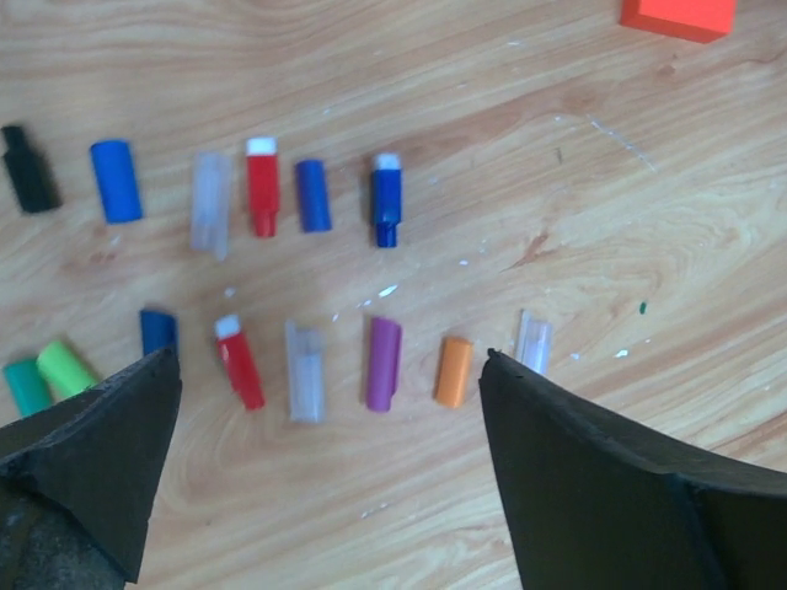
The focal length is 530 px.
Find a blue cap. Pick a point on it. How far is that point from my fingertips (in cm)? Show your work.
Where the fingertips would meet: at (331, 362), depth ~ 14.9 cm
Blue cap: at (111, 153), depth ~ 20.4 cm
Forward = object depth - fingertip depth = 20.4 - 14.9 = 5.5 cm
Right of the fingertips ~ -8.6 cm
Down from the fingertips ~ -7.4 cm
Total distance = sqrt(forward**2 + right**2 + down**2) = sqrt(5.5**2 + (-8.6)**2 + (-7.4)**2) = 12.6 cm
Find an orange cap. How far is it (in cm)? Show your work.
Position in the image: (455, 361)
Edges: (447, 405), (459, 339)
Apparent size = sqrt((459 - 447)**2 + (405 - 339)**2) = 67 px
Real size ~ 3.1 cm
Depth = focal length * real size / apparent size = 530 * 3.1 / 67 = 24.5 cm
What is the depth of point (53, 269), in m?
0.216
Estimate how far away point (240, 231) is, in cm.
22.9
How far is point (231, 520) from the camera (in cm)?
23.6
